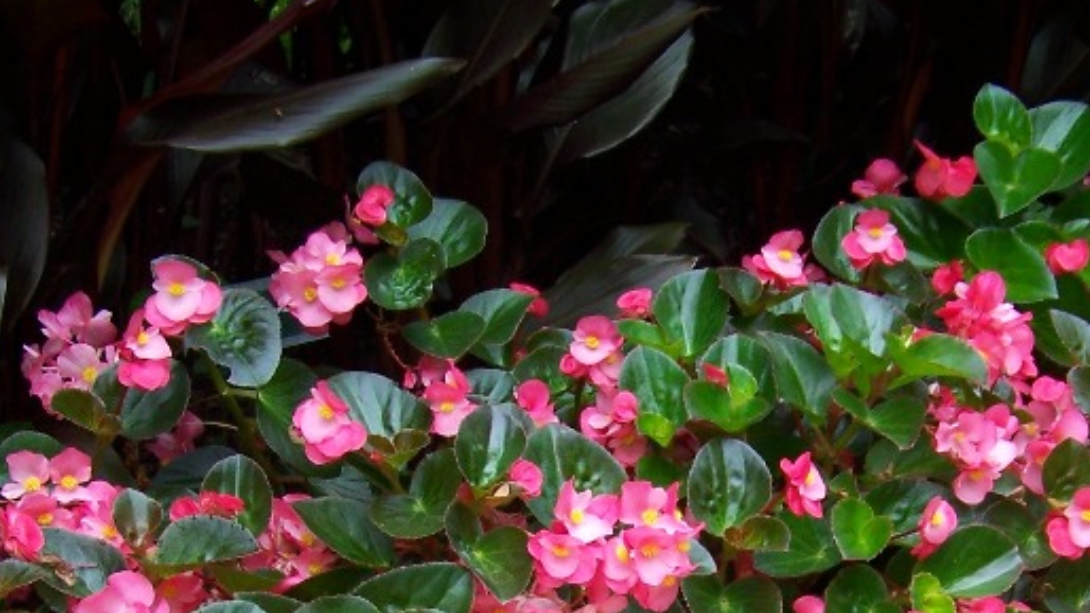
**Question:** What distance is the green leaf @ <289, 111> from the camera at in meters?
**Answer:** 1.75

